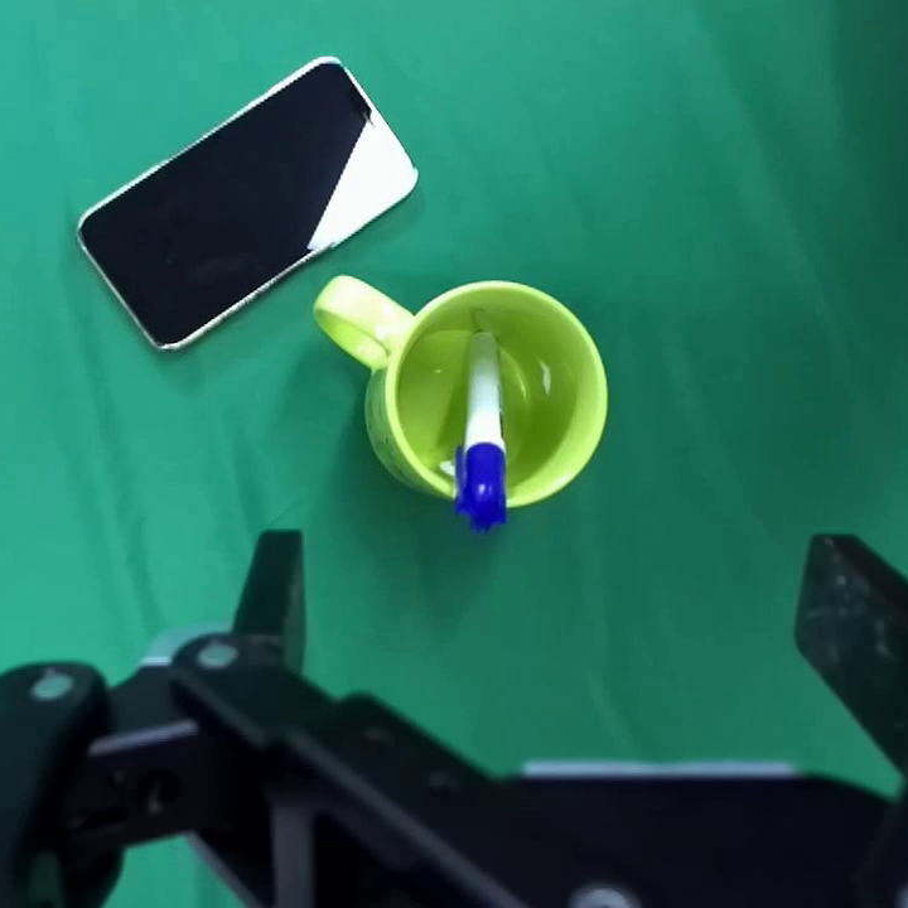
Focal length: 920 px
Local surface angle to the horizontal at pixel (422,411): 1 deg
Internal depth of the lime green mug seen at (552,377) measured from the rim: 9.2 cm
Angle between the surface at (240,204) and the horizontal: 0 deg
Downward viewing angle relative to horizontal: 79 deg
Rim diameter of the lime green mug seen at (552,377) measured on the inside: 8.0 cm
